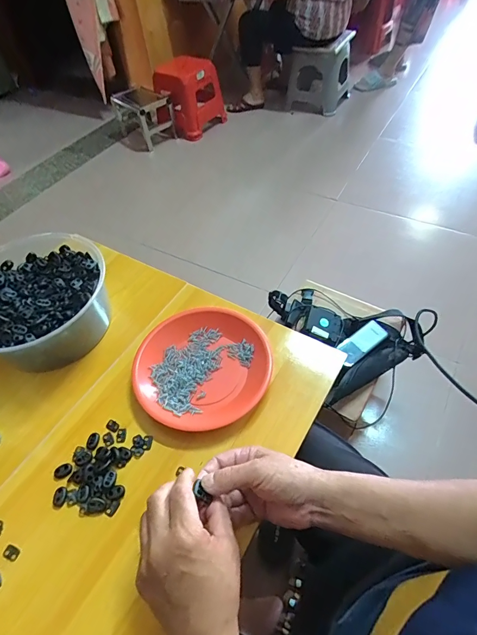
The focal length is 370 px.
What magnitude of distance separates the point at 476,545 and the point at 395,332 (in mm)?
573

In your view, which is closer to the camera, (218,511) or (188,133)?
(218,511)

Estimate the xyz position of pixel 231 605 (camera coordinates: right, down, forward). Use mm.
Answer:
(-6, 236, 300)

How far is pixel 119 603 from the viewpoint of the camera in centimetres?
38.6

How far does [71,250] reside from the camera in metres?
0.61

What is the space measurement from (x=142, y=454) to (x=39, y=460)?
0.14m

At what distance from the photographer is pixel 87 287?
548 millimetres

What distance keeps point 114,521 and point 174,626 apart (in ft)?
0.55

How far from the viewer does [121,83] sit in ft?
6.78

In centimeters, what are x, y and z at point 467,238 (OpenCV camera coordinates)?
(102.6, -35.4, 164.5)

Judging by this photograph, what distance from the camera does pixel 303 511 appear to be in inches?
14.18

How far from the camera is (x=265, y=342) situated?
549mm

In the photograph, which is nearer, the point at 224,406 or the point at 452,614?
the point at 452,614

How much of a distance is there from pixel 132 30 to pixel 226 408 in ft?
6.96

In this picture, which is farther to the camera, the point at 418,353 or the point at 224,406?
the point at 418,353

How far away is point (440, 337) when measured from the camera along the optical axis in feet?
4.38

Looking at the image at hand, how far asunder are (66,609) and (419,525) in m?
0.37

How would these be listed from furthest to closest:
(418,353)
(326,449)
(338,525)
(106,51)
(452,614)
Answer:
(106,51)
(418,353)
(326,449)
(338,525)
(452,614)

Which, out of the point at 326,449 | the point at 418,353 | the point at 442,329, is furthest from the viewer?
the point at 442,329

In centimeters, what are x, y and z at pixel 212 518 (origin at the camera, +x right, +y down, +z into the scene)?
(-2.5, 19.6, 35.8)

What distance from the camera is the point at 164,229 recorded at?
1568 mm

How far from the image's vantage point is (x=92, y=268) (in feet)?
1.89

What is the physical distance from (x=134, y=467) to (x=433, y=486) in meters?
0.34
